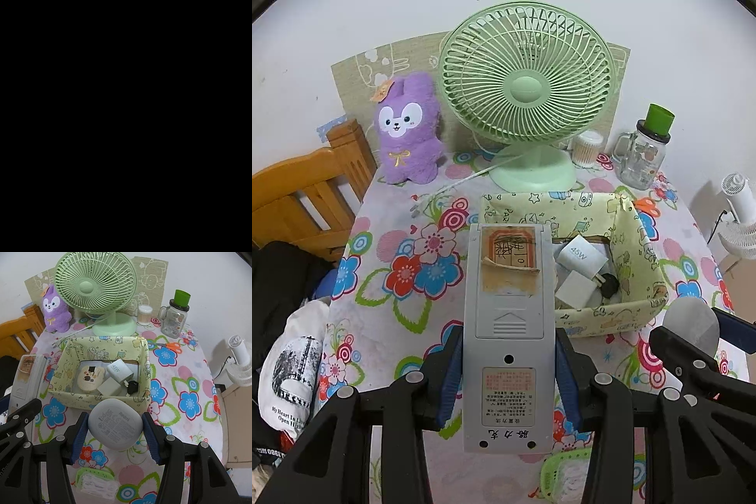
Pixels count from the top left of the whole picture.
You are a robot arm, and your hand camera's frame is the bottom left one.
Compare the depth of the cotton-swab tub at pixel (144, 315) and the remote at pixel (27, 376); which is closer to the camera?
the remote
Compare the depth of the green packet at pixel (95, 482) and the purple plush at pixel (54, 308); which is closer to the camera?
the green packet
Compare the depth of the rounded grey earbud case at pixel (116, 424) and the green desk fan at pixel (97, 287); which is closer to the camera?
the rounded grey earbud case
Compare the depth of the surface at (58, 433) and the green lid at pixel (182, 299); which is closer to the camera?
the surface at (58, 433)
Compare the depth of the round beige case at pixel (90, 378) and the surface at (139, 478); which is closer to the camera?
the surface at (139, 478)
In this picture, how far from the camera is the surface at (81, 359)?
328 millimeters
